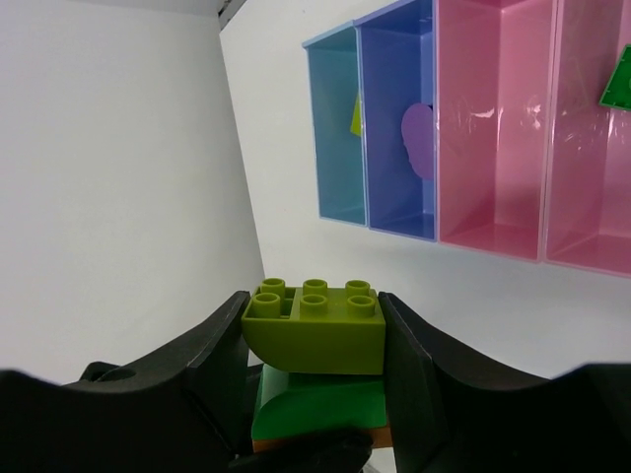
From the viewpoint of this photo, point <363, 361> is 123 millimetres away.
The segment joining point <42, 130> and point <363, 361> has a length of 694 millimetres.
Point <436, 240> lies at a distance from point <141, 54> of about 648 millimetres.
In camera coordinates, point <42, 130> has a depth of 604 millimetres.
Of point <39, 361> and point <436, 240>, the one farther from the camera is point <39, 361>.
The camera is separated from point <535, 203> by 284 millimetres.
